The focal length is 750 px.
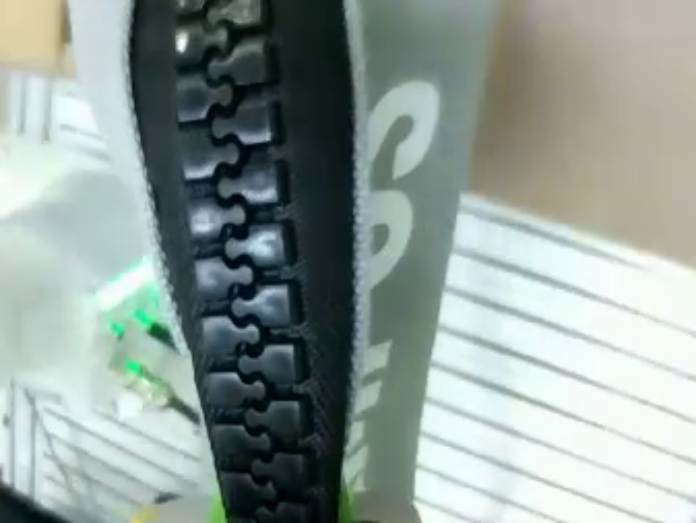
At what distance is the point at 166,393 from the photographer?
58.2cm

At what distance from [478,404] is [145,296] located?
0.27m

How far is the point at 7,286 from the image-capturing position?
0.46m

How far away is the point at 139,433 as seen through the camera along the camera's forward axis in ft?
2.20

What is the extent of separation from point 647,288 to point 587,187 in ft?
0.57

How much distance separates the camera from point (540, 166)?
349 millimetres

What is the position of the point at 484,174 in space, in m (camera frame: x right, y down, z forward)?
(0.066, -0.042, 0.359)

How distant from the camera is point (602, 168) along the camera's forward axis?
33.9cm

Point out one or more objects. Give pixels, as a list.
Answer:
- pencil case (407,174)

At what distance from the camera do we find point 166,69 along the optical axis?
8.9 cm

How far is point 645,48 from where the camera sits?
315mm

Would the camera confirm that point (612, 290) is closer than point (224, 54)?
No

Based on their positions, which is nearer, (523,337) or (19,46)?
(19,46)

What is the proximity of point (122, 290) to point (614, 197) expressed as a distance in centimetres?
36.3

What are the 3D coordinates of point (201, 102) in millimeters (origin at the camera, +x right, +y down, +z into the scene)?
(-17, -19, 89)

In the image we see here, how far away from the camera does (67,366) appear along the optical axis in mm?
534

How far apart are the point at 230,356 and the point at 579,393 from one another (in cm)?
47.1

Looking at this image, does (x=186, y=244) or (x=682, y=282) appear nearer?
(x=186, y=244)
